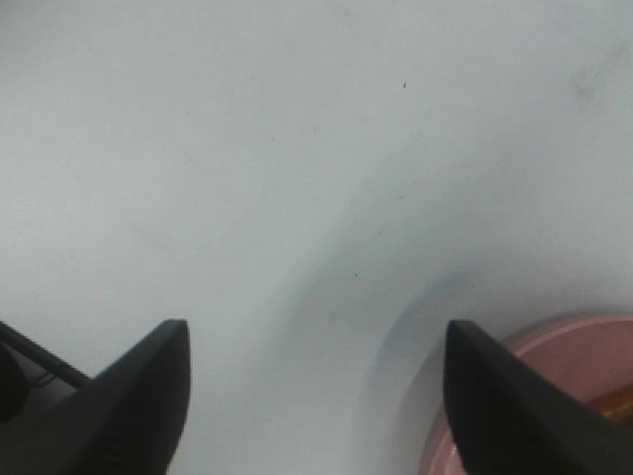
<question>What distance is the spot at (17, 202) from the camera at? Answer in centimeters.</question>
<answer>~26.9 centimeters</answer>
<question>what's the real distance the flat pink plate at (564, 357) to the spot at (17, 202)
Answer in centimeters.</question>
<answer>~29.6 centimeters</answer>
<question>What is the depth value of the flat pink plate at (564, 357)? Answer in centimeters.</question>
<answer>~30.0 centimeters</answer>
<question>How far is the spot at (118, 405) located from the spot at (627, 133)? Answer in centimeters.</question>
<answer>~32.8 centimeters</answer>
